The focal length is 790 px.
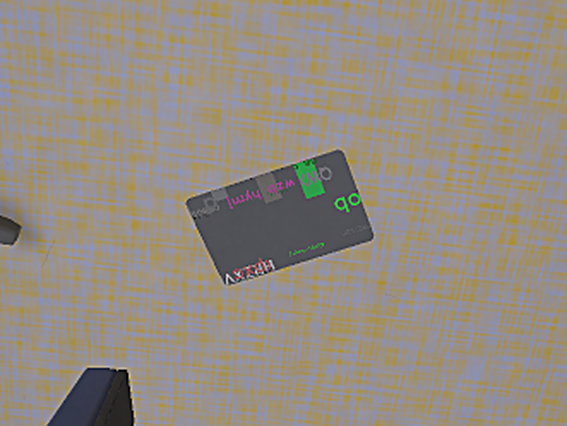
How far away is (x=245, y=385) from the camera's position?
1.518ft

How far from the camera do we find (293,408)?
468 millimetres

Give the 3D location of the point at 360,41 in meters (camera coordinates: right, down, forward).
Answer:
(0.037, -0.081, 0.375)

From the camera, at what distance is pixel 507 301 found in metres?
0.430

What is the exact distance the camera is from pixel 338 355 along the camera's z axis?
0.450m

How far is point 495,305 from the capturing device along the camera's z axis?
0.431 metres

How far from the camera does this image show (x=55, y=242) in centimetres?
42.9

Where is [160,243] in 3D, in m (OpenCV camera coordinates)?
(-0.065, 0.016, 0.426)

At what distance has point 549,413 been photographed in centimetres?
46.1

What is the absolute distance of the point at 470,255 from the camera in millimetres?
419
